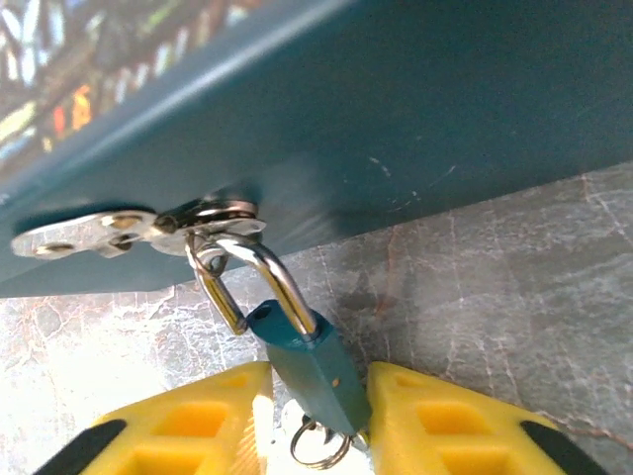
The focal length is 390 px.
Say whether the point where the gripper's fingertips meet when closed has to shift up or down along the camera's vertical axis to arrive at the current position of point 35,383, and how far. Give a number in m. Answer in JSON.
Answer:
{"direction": "down", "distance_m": 0.034}

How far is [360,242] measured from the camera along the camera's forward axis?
0.100 meters

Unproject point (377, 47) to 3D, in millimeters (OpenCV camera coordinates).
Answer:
(5, -16, 33)

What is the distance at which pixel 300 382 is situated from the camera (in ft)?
0.266

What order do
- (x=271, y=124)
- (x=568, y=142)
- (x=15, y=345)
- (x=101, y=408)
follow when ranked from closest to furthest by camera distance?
(x=271, y=124) < (x=568, y=142) < (x=101, y=408) < (x=15, y=345)

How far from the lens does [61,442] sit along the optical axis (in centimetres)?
16.3

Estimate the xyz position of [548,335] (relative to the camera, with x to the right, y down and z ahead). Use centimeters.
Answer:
(4.6, 2.0, 7.7)

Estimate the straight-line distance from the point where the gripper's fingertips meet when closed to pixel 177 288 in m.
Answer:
0.067

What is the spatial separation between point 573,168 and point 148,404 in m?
0.090

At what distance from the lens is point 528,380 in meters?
0.078

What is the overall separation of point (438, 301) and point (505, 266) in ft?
0.054

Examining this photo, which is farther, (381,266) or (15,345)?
(15,345)

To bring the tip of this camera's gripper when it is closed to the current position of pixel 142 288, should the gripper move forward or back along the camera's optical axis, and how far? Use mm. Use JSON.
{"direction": "forward", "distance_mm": 36}

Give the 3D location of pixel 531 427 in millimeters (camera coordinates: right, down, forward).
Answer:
(34, 32, 62)

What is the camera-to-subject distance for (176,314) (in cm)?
13.4

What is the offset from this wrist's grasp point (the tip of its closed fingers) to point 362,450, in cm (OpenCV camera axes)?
(1.0, 1.8, 0.0)

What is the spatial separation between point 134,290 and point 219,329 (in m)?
0.032

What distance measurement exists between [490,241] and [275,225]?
4.7cm

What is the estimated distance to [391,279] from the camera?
3.75 inches

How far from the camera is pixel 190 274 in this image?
11.8 centimetres

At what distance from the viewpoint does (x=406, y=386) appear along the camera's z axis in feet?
0.255

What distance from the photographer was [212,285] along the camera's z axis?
75 mm

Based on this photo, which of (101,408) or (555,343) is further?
(101,408)

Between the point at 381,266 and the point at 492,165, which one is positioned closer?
the point at 492,165

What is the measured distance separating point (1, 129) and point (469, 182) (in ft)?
0.226

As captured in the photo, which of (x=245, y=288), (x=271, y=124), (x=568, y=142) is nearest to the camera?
(x=271, y=124)
